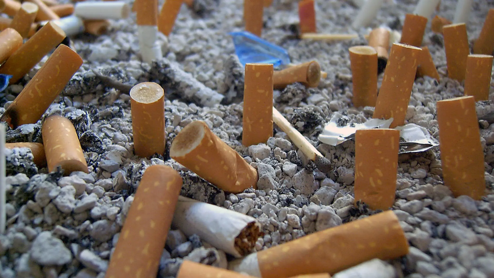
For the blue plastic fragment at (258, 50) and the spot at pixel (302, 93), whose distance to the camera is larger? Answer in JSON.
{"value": "blue plastic fragment at (258, 50)"}
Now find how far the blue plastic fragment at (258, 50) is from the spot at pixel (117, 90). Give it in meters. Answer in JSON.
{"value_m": 0.050}
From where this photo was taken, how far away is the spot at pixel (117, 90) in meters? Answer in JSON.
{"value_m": 0.138}
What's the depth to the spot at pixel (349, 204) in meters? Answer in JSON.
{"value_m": 0.106}
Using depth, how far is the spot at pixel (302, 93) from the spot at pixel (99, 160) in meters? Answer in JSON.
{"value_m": 0.058}
